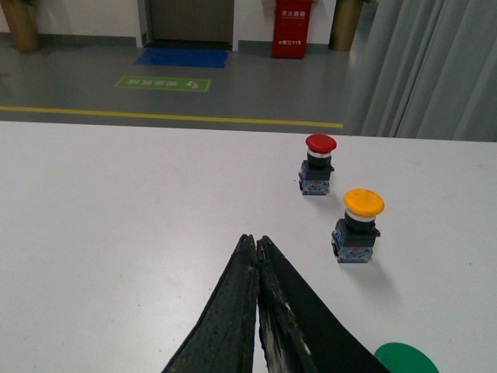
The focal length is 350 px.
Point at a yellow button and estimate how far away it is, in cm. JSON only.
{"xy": [364, 203], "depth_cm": 32.7}
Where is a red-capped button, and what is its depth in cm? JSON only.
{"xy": [319, 143], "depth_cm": 42.7}
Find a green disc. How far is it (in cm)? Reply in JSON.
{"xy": [398, 357], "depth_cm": 20.4}
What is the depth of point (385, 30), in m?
1.09
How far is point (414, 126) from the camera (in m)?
1.10
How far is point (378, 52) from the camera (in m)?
1.13
